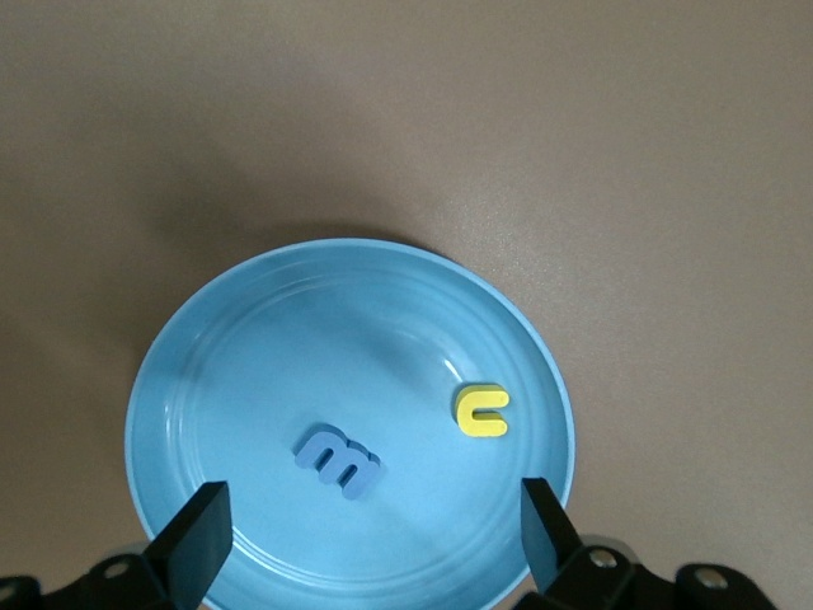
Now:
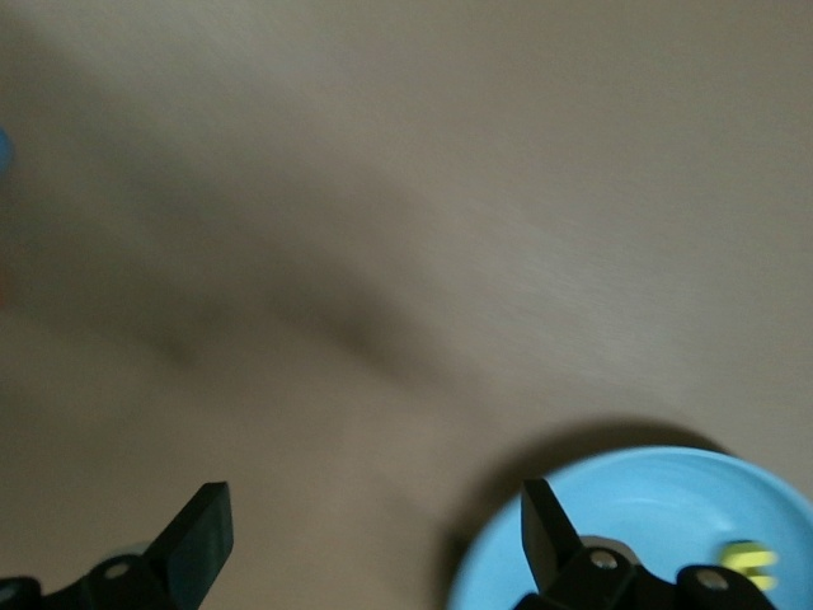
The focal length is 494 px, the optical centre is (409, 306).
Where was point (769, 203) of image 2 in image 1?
out of view
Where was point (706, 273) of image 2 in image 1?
[454, 57]
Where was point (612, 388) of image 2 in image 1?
[339, 185]
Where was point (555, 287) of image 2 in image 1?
[274, 53]
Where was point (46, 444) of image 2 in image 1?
out of view
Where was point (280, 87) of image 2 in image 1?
out of view
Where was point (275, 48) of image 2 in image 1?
out of view
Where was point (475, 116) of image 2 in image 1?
out of view
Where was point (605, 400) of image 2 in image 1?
[330, 200]
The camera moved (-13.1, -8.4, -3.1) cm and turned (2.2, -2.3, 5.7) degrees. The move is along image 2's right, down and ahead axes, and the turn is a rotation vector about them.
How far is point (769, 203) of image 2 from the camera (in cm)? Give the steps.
In image 1: out of view, so can't triangulate
Depth by eye ≈ 23.8 cm
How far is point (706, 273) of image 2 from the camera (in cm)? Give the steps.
In image 1: (454, 57)
Lens distortion: small
With the camera's turn undone = (454, 57) rotated by (-2.2, 2.3, -5.7) degrees = (449, 75)
Disparity in x = 449 - 706 = -257 px
Pixels from centre = 449 - 409 = 40 px
Depth = (focal length · move right - pixels from centre · move ahead) / disparity = (494 · (-13.1) - 40 · (-3.1)) / (-257) = (-6471.4 - (-124)) / (-257) = -6347.4 / (-257) = 24.7 cm
